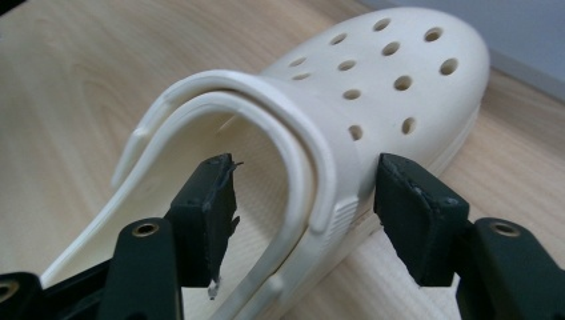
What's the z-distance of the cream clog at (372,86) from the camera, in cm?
10.8cm, roughly.
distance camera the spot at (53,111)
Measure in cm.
Maybe 24.0cm.
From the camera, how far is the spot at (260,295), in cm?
Estimated at 10.8cm.
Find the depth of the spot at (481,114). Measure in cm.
It's roughly 18.2cm from the lens.
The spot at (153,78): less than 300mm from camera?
yes
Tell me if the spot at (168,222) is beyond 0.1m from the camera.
no
